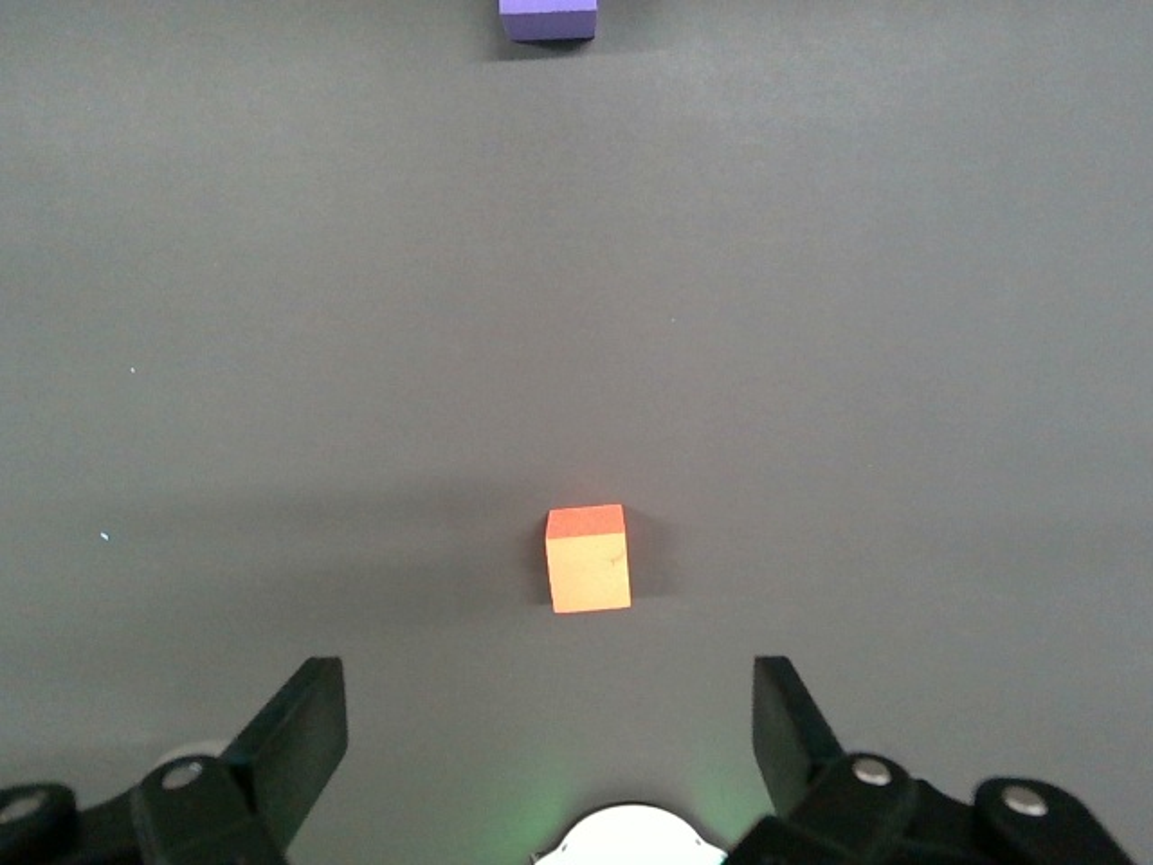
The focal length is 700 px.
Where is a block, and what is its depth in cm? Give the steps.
Position in the image: (586, 548)
Edges: (583, 508), (591, 609)
Apparent size = sqrt((591 - 583)^2 + (609 - 508)^2) = 101 px
Real size: about 7.8 cm
Distance from the camera = focal length * real size / apparent size = 700 * 7.8 / 101 = 54.1 cm
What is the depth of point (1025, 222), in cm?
51.0
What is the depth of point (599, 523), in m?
0.541
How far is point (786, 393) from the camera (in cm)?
54.5
